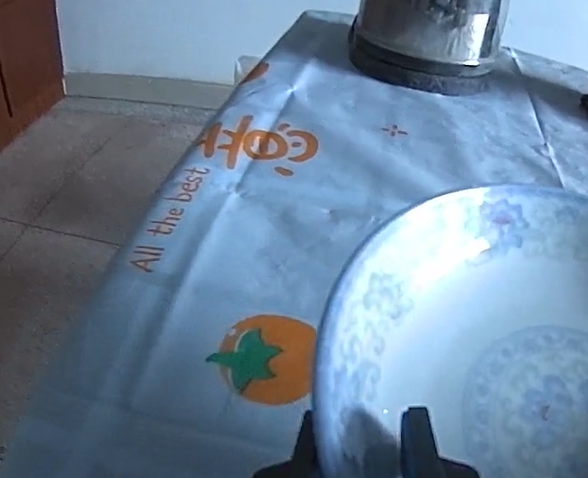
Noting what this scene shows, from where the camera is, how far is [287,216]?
12.46 inches

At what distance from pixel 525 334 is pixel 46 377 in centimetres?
21.3

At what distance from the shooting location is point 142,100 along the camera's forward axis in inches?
85.64

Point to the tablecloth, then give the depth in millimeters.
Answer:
[342,196], 335 millimeters

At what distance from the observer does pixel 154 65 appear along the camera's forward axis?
6.777 ft

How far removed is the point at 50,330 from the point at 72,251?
30.1 centimetres

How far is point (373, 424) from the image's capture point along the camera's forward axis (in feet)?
0.400

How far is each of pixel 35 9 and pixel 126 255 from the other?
6.874ft

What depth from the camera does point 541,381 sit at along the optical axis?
143mm

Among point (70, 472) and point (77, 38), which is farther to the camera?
point (77, 38)

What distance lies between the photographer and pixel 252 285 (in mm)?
271

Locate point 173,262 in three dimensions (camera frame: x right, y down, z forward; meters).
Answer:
(-0.069, 0.012, 0.280)

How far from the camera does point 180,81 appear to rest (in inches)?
82.17

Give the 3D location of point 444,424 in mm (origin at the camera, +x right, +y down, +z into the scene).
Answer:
(42, 52, 131)

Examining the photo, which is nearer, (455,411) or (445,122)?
(455,411)

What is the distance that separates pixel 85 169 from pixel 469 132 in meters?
1.660

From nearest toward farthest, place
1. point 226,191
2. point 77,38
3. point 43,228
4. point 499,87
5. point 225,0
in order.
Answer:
point 226,191, point 499,87, point 43,228, point 225,0, point 77,38

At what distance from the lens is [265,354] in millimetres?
238
